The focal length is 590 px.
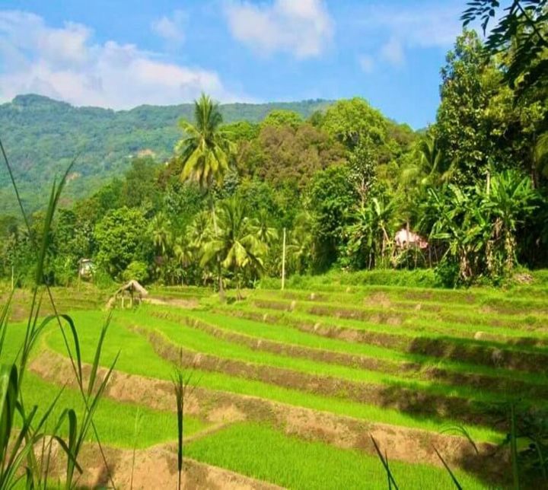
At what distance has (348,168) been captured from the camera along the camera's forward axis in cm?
3328

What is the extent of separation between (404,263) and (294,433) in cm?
1801

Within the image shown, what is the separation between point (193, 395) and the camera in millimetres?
10391

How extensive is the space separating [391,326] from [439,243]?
9408mm

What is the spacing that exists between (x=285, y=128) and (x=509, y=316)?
46.6 m

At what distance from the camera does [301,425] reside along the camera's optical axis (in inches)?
346

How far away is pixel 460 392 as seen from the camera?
9.42 meters

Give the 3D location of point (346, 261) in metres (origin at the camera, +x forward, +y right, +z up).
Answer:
(28.47, 3.51, -0.79)

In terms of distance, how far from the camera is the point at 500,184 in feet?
59.8

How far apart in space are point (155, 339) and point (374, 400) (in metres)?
8.39

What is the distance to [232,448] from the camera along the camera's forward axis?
7.95 metres

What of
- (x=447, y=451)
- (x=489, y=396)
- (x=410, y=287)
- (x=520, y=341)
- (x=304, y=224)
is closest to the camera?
(x=447, y=451)

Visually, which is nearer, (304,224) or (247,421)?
(247,421)

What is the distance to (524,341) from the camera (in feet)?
39.1

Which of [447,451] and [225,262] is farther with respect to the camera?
[225,262]

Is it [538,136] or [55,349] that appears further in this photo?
[538,136]

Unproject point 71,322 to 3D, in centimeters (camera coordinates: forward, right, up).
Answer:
(124, -43, -16)

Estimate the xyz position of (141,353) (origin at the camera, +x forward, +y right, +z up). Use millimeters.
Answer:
(15531, -3477, -2856)

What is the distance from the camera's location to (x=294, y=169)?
53594mm

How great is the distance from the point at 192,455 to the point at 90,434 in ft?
6.33

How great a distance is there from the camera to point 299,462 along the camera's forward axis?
24.5 ft

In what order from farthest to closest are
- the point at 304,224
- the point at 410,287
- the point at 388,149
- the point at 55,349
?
the point at 388,149 → the point at 304,224 → the point at 410,287 → the point at 55,349

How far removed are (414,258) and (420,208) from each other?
12.9ft
